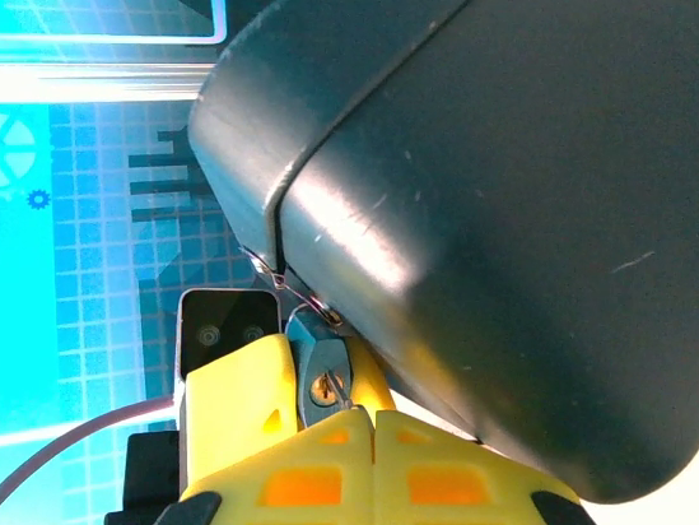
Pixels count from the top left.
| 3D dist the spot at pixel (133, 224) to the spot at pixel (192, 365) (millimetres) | 614 |
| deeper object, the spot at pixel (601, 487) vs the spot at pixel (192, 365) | spot at pixel (192, 365) |
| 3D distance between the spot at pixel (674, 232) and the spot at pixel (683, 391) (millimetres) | 20 |
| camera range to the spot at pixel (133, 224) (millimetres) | 747 |
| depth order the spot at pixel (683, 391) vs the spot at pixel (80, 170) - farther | spot at pixel (80, 170) |
